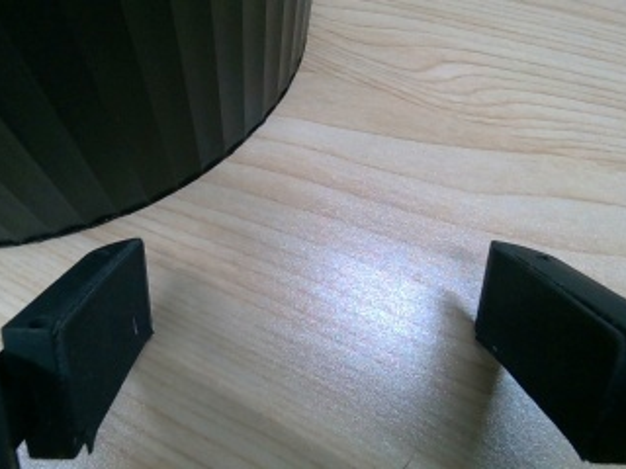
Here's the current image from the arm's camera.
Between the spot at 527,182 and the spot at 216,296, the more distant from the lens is the spot at 527,182.
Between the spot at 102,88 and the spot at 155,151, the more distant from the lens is the spot at 155,151.
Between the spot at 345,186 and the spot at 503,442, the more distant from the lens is the spot at 345,186.
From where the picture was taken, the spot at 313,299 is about 10.5 centimetres away.
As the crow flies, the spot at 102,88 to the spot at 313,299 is 6.5 centimetres.
